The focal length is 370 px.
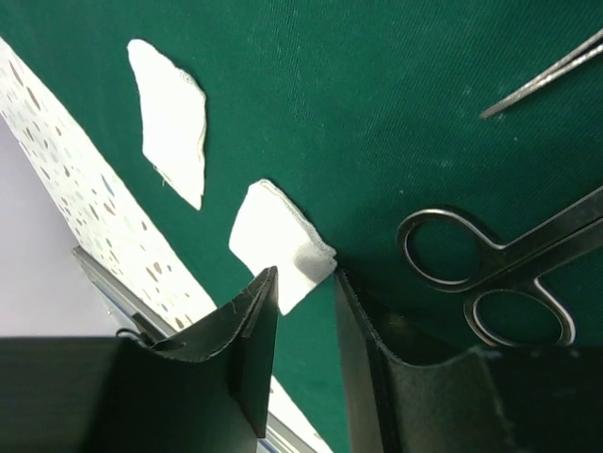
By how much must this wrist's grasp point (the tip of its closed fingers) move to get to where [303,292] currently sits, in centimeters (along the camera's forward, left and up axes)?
(2.1, 0.1, -0.9)

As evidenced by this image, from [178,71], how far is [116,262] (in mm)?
370

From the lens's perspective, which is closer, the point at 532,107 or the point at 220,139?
the point at 532,107

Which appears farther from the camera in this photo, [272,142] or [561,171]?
[272,142]

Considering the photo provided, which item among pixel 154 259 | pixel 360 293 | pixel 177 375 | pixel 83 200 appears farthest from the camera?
pixel 83 200

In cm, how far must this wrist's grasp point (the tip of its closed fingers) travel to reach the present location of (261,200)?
3.6

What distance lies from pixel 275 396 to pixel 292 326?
0.136 meters

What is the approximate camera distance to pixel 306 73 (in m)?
0.107

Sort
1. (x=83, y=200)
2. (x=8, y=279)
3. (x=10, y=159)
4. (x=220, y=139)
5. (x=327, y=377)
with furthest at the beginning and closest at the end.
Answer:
(x=8, y=279) > (x=10, y=159) > (x=83, y=200) > (x=327, y=377) > (x=220, y=139)

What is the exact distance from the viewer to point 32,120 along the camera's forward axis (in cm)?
35.6

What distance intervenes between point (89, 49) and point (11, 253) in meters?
0.498

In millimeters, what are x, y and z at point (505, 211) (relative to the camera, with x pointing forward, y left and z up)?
(89, -47, 5)

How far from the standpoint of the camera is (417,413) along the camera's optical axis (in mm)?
50

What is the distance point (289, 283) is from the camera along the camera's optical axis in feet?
0.575

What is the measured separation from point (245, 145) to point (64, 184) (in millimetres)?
368

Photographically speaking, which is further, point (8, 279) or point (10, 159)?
point (8, 279)

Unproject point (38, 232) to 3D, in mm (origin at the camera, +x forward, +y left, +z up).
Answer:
(559, 414, 0)

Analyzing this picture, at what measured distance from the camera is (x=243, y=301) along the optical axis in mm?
106

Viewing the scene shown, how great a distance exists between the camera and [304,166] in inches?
5.03

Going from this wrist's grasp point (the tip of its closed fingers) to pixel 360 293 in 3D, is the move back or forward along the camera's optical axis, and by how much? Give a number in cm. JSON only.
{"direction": "back", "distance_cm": 3.5}

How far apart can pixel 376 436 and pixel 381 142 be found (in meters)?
0.072

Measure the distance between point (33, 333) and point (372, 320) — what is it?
2.362ft

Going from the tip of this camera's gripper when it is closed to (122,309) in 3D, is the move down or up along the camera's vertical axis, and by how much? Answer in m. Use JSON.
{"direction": "down", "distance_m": 0.104}

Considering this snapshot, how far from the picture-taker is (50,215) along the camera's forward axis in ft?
1.843

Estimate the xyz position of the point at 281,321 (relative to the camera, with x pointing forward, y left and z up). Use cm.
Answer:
(20.8, 1.6, -5.0)

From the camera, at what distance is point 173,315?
15.53 inches

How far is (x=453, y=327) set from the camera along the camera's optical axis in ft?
0.397
